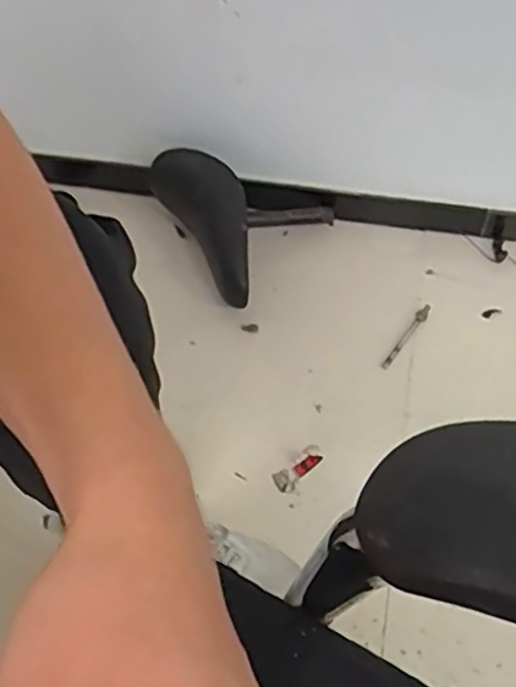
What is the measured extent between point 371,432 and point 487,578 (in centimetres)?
70.5

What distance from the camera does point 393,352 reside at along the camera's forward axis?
896 millimetres

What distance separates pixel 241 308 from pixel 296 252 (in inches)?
4.91

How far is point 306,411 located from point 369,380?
0.092 meters

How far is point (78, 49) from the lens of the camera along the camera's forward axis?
95.5 cm

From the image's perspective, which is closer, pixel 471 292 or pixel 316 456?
pixel 316 456

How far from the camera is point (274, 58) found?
2.816 feet

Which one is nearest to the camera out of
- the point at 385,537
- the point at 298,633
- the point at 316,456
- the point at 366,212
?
the point at 385,537

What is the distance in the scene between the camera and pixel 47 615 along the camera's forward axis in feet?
0.592

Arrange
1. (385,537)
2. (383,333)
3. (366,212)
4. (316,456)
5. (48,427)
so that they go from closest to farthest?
(385,537)
(48,427)
(316,456)
(383,333)
(366,212)

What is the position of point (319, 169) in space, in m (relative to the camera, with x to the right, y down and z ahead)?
(0.084, -0.215, 0.929)

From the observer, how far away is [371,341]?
910 millimetres

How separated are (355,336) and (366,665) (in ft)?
2.132

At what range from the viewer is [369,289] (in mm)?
958

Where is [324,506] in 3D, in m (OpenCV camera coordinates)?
(0.078, 0.190, 0.781)

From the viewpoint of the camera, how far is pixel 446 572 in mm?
139

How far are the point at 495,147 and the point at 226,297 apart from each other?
39.1cm

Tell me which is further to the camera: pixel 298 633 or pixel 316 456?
pixel 316 456

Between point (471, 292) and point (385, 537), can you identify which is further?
point (471, 292)

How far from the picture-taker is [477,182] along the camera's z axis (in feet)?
3.144

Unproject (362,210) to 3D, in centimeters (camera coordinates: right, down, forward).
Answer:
(15.3, -18.2, 102.2)

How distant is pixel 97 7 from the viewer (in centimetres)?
91.4

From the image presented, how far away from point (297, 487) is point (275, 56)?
0.494 m
